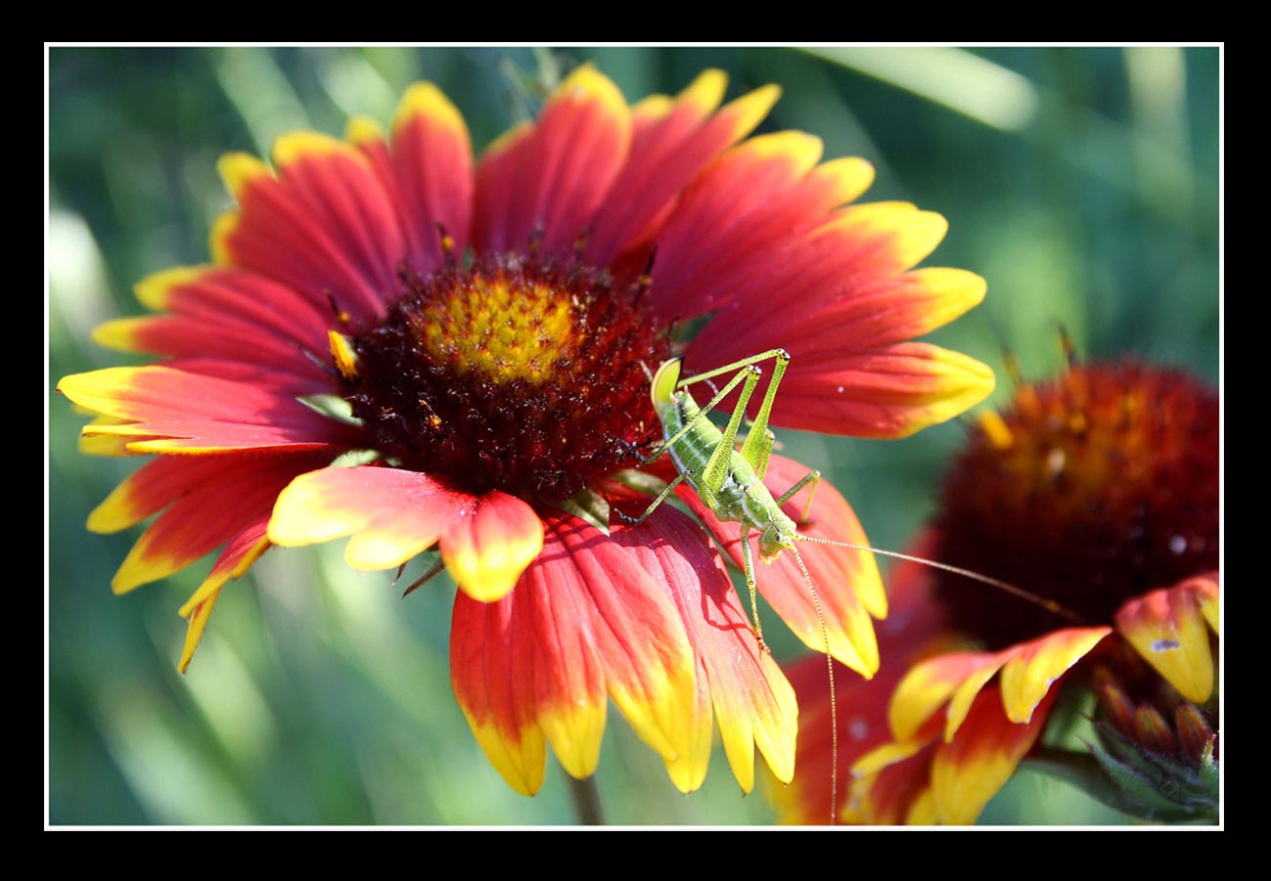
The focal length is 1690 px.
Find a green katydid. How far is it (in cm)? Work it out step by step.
Pixel: (748, 490)
Endpoints: (658, 373), (1066, 616)
Apparent size = √((1066 - 658)² + (616 - 373)²) = 475 px
Actual size ≈ 3.6 cm
Depth = focal length × actual size / apparent size = 1690 × 3.6 / 475 = 12.8 cm
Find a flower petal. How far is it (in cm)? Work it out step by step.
Pixel: (197, 412)
Endpoints: (58, 388), (355, 434)
Apparent size = √((355 - 58)² + (434 - 388)²) = 301 px
Actual size ≈ 2.3 cm
Depth = focal length × actual size / apparent size = 1690 × 2.3 / 301 = 12.9 cm
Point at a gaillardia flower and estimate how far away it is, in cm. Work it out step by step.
Pixel: (535, 396)
Endpoints: (65, 390), (980, 396)
Apparent size = √((980 - 65)² + (396 - 390)²) = 915 px
Actual size ≈ 7.2 cm
Depth = focal length × actual size / apparent size = 1690 × 7.2 / 915 = 13.3 cm
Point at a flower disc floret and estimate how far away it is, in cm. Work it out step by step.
Pixel: (510, 374)
Endpoints: (344, 379), (662, 357)
Apparent size = √((662 - 344)² + (379 - 357)²) = 319 px
Actual size ≈ 2.5 cm
Depth = focal length × actual size / apparent size = 1690 × 2.5 / 319 = 13.2 cm
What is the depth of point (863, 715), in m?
0.152
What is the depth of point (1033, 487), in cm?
14.8
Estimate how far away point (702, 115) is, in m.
0.155
